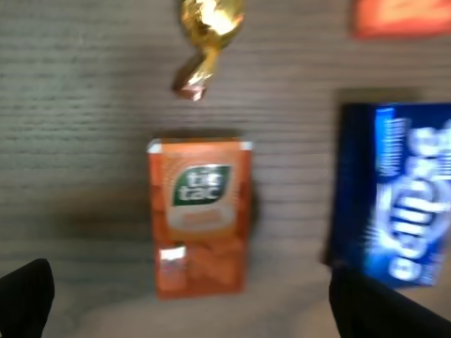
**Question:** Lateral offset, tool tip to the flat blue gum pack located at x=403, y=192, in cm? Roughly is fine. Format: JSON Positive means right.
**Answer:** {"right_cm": 8}

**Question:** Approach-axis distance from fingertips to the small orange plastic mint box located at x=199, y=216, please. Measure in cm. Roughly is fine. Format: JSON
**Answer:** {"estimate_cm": 2}

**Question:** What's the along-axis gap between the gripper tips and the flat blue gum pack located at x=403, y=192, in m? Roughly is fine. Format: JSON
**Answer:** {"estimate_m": 0.03}

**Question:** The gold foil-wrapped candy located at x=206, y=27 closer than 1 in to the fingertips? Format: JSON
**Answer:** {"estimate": false}

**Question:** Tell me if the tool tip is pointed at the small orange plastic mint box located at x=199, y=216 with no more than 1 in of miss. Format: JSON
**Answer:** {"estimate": true}

